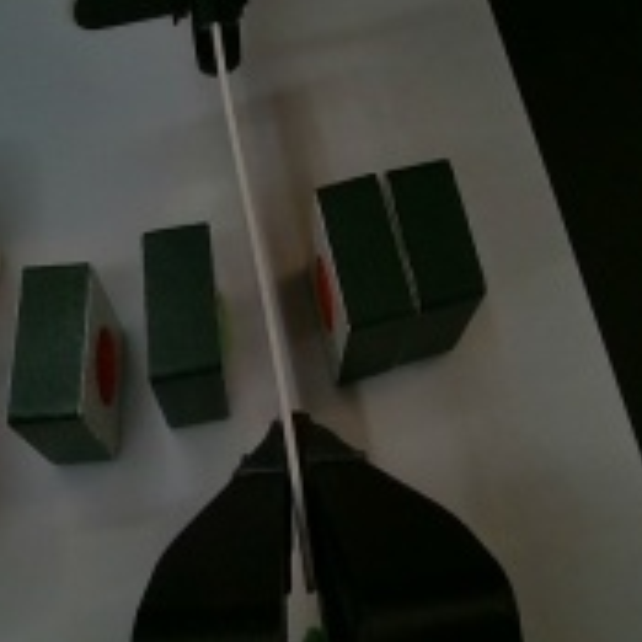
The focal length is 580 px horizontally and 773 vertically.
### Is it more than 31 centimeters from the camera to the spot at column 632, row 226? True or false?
False

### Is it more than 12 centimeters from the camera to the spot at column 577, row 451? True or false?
True

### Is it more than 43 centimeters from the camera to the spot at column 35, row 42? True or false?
False

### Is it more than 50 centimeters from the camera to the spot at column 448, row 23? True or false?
False

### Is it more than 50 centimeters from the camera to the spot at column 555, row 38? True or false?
False

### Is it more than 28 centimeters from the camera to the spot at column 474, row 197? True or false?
False

